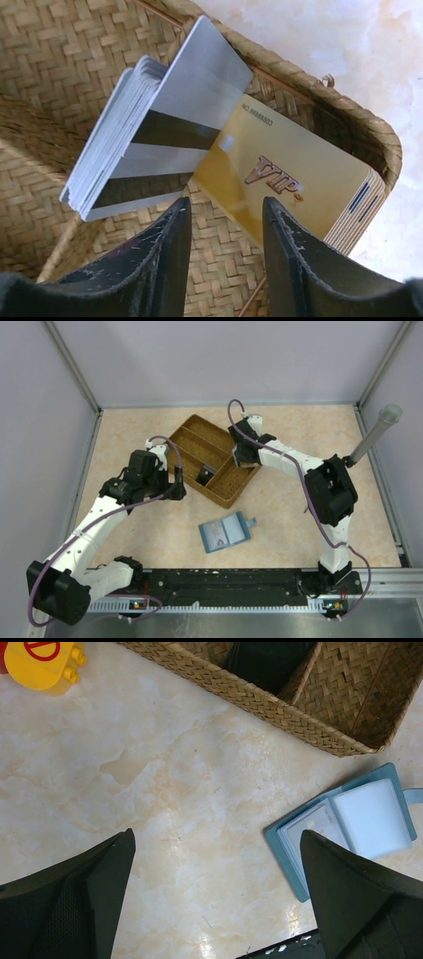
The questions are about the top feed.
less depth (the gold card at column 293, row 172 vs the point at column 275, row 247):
The point at column 275, row 247
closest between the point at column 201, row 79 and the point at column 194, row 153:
The point at column 201, row 79
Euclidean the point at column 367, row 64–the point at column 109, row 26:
142 millimetres
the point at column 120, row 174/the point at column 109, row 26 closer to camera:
The point at column 120, row 174
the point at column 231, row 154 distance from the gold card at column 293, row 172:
39 millimetres
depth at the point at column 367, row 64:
195 millimetres
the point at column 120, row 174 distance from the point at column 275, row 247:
62 millimetres
